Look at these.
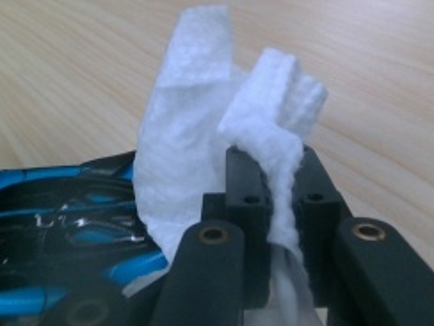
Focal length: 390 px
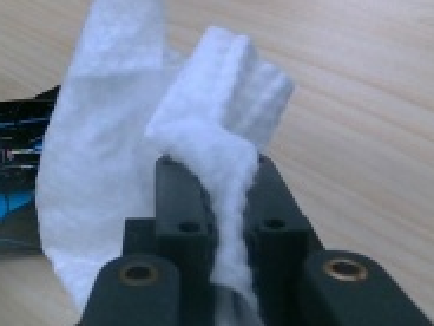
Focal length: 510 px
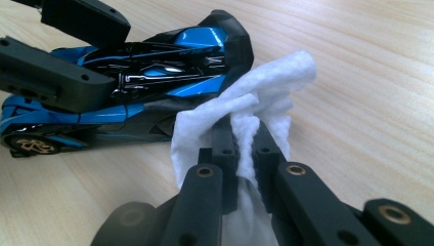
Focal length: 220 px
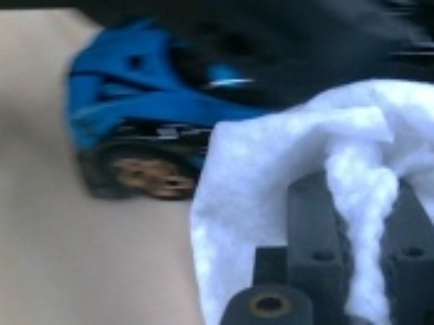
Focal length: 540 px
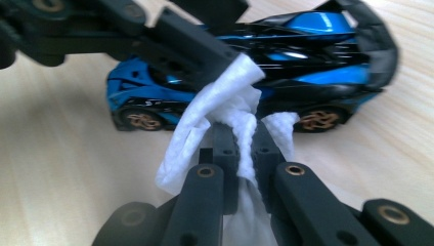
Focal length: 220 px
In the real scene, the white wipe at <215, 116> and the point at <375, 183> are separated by 7.7 centimeters, point to point.
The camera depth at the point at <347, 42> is 10.7 centimeters.
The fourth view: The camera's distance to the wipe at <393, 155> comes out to 8.2 centimeters.
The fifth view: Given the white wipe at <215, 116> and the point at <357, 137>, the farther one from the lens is the point at <357, 137>.
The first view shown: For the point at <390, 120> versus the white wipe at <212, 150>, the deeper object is the point at <390, 120>.
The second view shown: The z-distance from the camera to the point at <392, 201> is 17.5 centimeters.
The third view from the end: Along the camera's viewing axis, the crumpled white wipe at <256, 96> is 8.0 centimeters out.
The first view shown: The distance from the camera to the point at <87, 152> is 20.3 centimeters.
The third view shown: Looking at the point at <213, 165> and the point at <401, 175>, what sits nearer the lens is the point at <213, 165>.
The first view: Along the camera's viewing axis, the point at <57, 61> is 26.1 centimeters out.
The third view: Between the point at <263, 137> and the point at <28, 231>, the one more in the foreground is the point at <263, 137>.
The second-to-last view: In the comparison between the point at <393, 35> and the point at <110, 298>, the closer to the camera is the point at <393, 35>.
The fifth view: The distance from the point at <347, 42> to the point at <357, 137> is 4.7 centimeters.
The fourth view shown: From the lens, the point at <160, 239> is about 13.0 centimeters away.
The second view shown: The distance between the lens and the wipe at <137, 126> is 9.6 centimeters.
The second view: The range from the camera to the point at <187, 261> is 6.8 centimeters.
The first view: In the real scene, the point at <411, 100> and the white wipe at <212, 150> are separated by 13.6 centimeters, point to point.
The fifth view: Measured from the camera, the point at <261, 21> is 12.4 centimeters away.
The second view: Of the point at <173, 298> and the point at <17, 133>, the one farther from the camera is the point at <17, 133>.
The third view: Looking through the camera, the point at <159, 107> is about 10.2 centimeters away.
